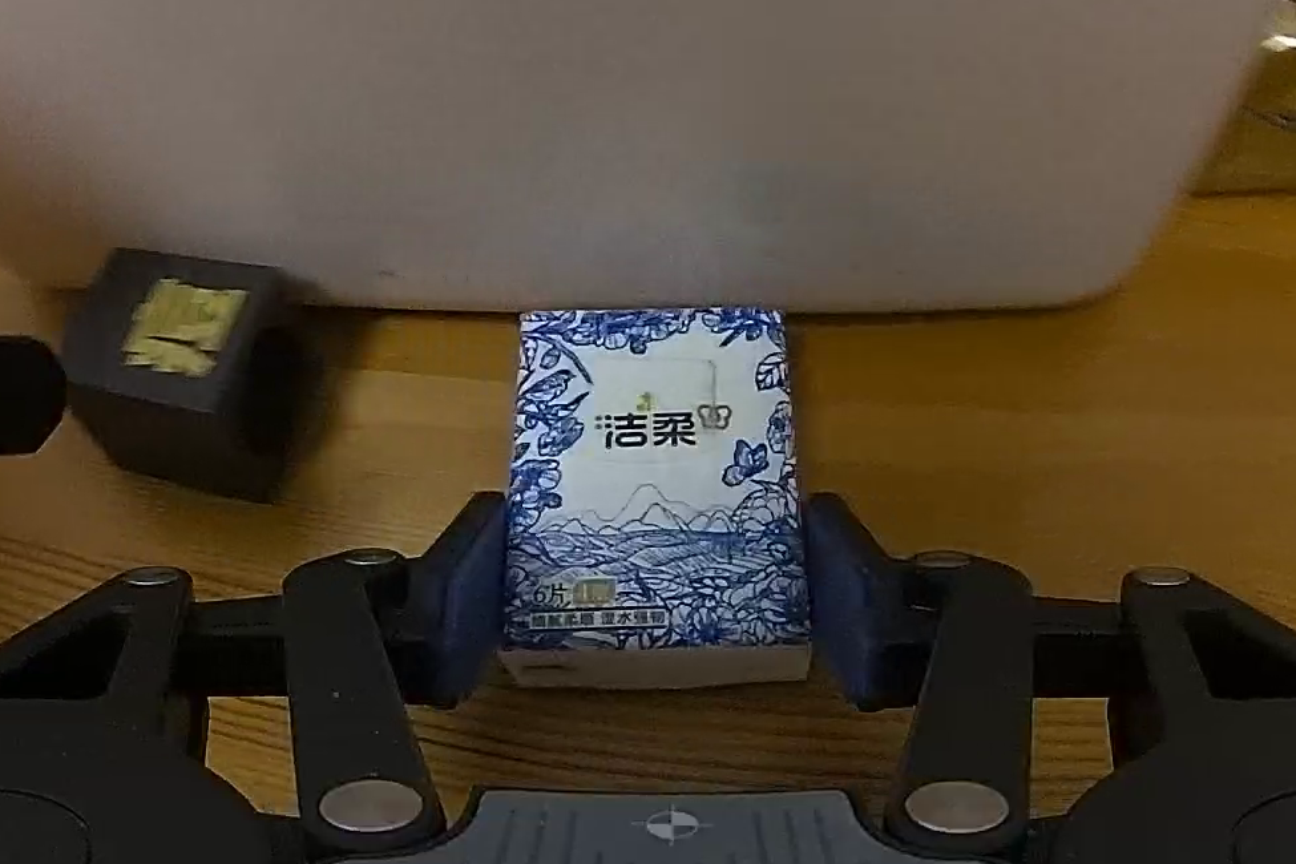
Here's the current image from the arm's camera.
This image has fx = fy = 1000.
Query: If the image is cropped to the columns between its right edge and the gold label near [184, 322]'s center, is the blue-and-white tissue pack near [653, 496]'s center inside the crop?
Result: Yes.
Query: Which side of the blue-and-white tissue pack near [653, 496], left or right in the image, would need padding to protect it from a sideways knock against the gold label near [184, 322]?
Result: Left.
Query: If the items were listed from top to bottom as they appear in the image, would the gold label near [184, 322] come before the blue-and-white tissue pack near [653, 496]?
Result: Yes.
